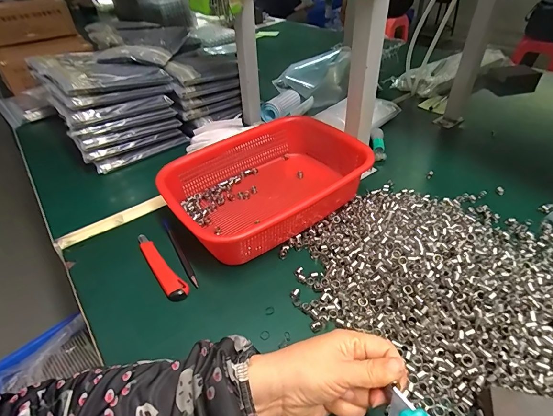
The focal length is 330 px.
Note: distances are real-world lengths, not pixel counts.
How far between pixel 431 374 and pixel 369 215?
0.207 m

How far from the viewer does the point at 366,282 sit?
0.385m

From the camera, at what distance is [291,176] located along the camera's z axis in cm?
56.0

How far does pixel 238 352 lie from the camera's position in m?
0.274

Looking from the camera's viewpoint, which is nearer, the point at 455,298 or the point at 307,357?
the point at 307,357

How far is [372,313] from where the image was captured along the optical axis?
366 mm

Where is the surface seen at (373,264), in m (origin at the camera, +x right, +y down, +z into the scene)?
(0.115, 0.066, 0.394)

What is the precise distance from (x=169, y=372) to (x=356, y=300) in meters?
0.208

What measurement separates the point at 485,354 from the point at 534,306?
2.92 inches

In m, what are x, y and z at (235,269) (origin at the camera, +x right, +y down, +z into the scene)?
(-0.056, 0.084, 0.461)

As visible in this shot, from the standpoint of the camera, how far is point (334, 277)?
403 millimetres

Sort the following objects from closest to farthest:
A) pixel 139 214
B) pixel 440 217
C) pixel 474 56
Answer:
1. pixel 440 217
2. pixel 139 214
3. pixel 474 56

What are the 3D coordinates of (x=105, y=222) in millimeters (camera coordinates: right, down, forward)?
(-265, 22, 518)

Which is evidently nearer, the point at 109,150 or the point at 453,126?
the point at 109,150

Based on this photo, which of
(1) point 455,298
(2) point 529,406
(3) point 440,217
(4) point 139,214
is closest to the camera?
(2) point 529,406

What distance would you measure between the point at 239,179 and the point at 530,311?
1.389 ft

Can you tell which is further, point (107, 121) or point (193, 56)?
point (193, 56)

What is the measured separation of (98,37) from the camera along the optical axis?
3.024 feet

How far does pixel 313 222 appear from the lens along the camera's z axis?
0.475 metres

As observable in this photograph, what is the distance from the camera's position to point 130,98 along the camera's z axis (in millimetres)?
636

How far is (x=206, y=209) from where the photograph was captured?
50.7 centimetres

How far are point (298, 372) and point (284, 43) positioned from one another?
1.655 meters

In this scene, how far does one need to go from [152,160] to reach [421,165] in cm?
54.0
